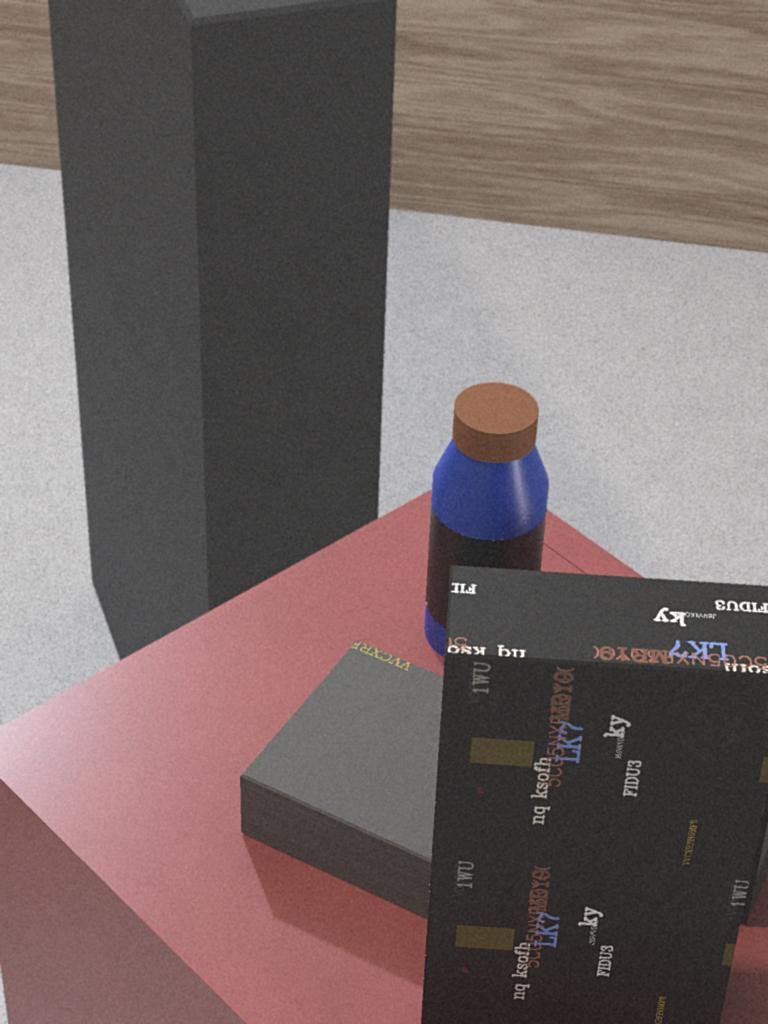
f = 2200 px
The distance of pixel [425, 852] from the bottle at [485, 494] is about 0.4 ft.
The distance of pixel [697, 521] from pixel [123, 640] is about 2.5 ft.
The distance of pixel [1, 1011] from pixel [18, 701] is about 1.4 ft.
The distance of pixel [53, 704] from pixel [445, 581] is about 0.5 ft.
